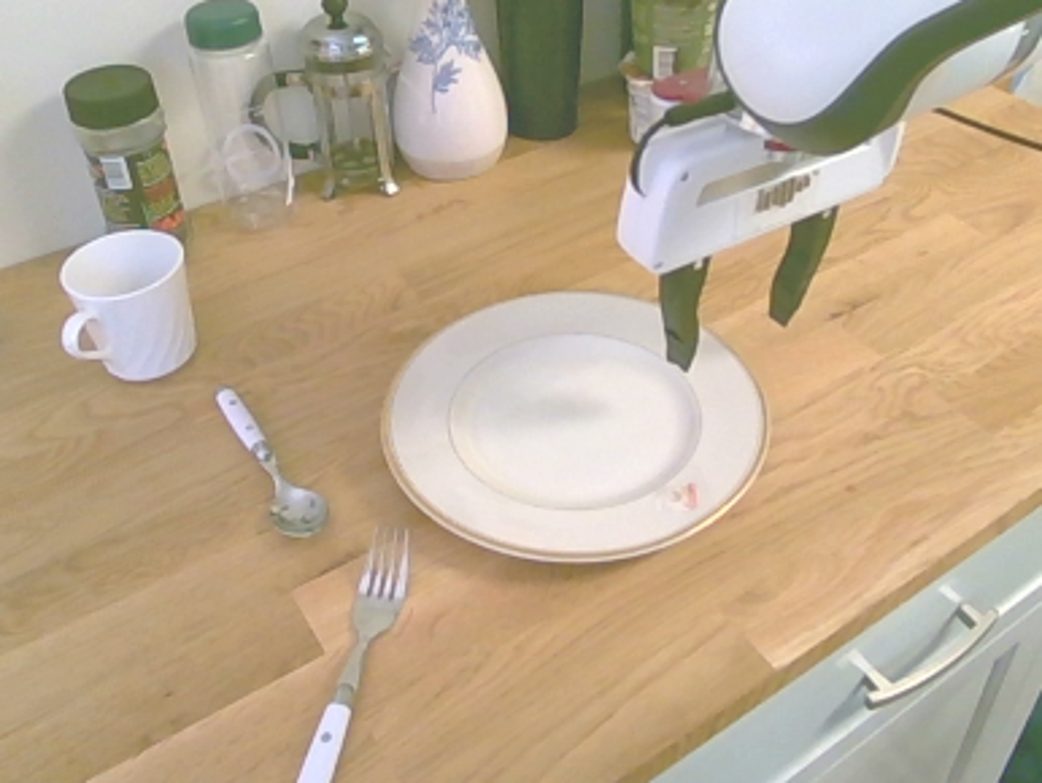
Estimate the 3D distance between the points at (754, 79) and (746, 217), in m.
0.184
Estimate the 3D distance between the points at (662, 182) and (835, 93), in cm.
15.6
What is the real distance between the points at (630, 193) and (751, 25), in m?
0.168
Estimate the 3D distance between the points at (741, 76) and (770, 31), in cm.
2.8
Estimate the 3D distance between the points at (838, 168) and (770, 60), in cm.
23.0
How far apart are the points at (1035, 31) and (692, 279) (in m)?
0.237
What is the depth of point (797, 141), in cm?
45.2
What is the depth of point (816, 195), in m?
0.643
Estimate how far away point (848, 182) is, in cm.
65.4
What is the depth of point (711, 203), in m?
0.592
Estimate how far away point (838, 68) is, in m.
0.412
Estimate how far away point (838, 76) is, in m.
0.413
